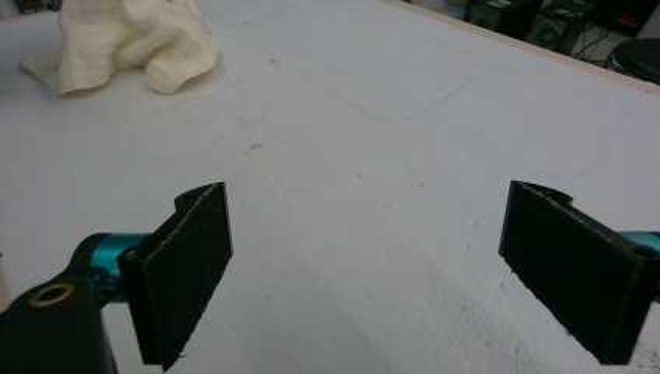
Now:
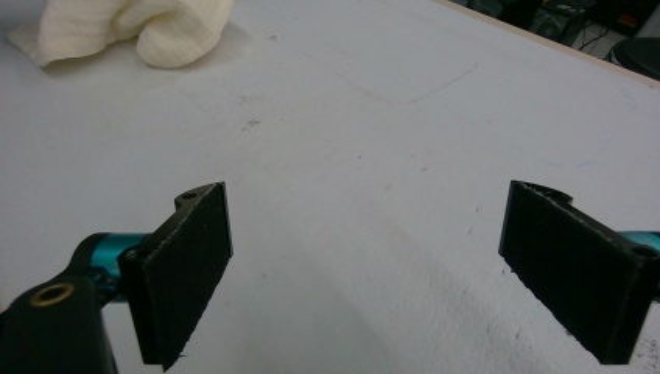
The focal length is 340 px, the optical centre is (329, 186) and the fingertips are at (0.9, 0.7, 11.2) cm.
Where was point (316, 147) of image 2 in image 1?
[316, 168]
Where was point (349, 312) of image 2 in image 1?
[350, 330]
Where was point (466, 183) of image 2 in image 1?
[463, 197]
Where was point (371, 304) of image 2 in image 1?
[372, 322]
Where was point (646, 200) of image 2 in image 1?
[644, 207]
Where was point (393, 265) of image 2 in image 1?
[393, 282]
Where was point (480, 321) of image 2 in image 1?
[480, 336]
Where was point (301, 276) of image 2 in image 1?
[303, 297]
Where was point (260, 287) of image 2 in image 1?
[265, 308]
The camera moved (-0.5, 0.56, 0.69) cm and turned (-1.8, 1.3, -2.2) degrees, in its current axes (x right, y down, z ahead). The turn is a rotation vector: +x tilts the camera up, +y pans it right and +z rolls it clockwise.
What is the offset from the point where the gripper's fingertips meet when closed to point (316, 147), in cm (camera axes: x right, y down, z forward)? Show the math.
In image 1: (316, 168)
Lens distortion: small, but the parallax is too slight for a reliable depth
Estimated depth ~ 23.6 cm
Right of the camera = (x - centre x) * depth / focal length = (316 - 329) * 23.6 / 340 = -0.9 cm
Down from the camera = (y - centre y) * depth / focal length = (147 - 186) * 23.6 / 340 = -2.7 cm
From the fingertips = (right, down, depth) - fingertips = (-0.9, -2.7, 23.6) - (0.9, 0.7, 11.2) = (-1.8, -3.4, 12.4) cm
Would the fingertips close on that exact spot? no
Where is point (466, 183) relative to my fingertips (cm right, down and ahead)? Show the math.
In image 1: (463, 197)
Lens distortion: small
With the camera's turn undone = (463, 197) rotated by (1.8, -1.3, 2.2) degrees = (454, 191)
Disparity in x = 454 - 466 = -12 px
Pixels from centre = 454 - 329 = 125 px
Depth = (focal length * move right - pixels from centre * move ahead) / disparity = (340 * (-0.5) - 125 * 0.69) / (-12) = (-170 - 86.25) / (-12) = -256.25 / (-12) = 21.4 cm
Right of the camera = (x - centre x) * depth / focal length = (466 - 329) * 21.4 / 340 = 8.6 cm
Down from the camera = (y - centre y) * depth / focal length = (183 - 186) * 21.4 / 340 = -0.2 cm
From the fingertips = (right, down, depth) - fingertips = (8.6, -0.2, 21.4) - (0.9, 0.7, 11.2) = (7.7, -0.9, 10.2) cm
Would the fingertips close on that exact spot? no
